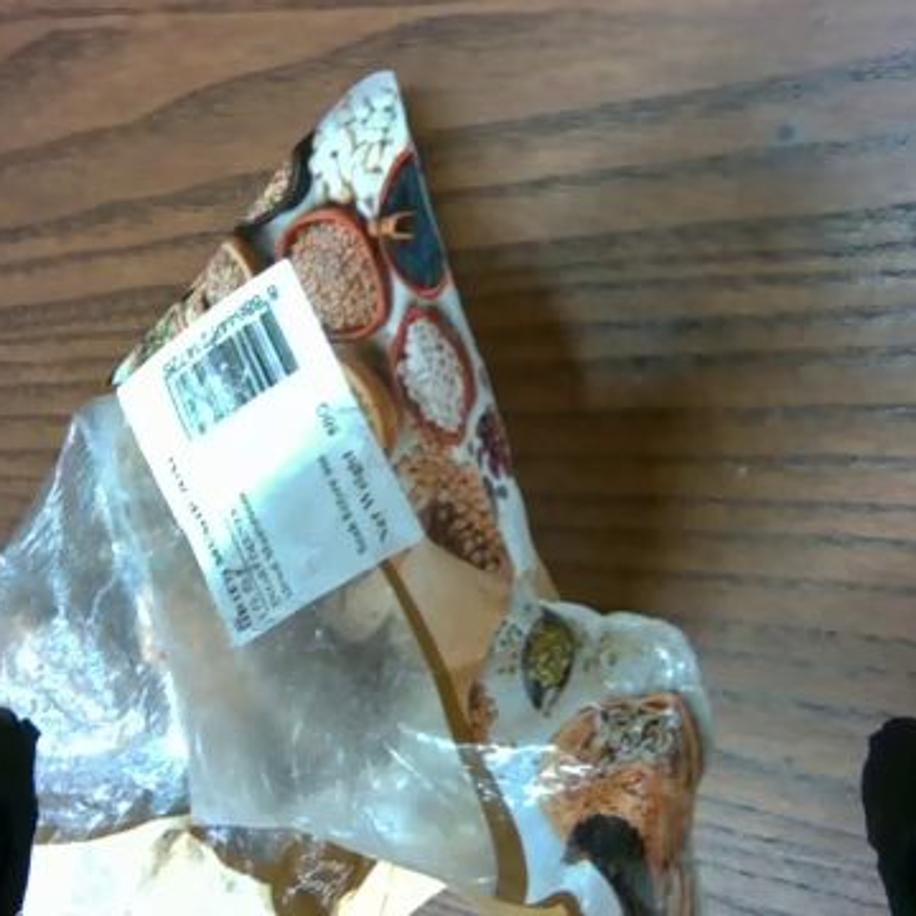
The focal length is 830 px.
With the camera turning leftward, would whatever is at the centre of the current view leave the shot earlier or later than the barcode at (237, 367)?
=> Earlier
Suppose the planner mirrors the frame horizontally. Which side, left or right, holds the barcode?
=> Right
